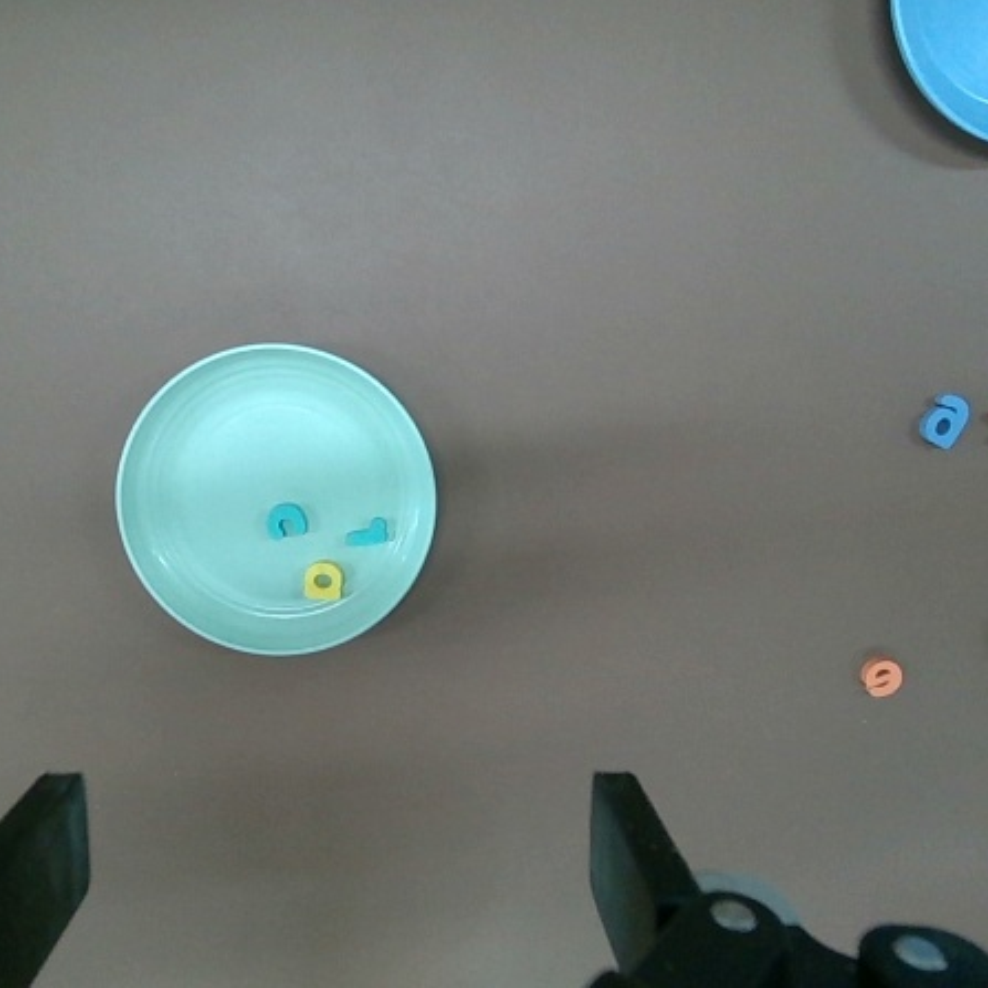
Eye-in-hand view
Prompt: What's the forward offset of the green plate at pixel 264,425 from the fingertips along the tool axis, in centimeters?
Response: 38.5 cm.

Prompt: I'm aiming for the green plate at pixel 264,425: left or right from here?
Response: Left.

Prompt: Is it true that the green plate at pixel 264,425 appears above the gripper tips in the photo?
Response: Yes.

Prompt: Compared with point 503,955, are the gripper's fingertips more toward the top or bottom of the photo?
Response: Top.

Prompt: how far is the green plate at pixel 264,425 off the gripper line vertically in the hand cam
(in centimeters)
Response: Up: 5.5 cm.

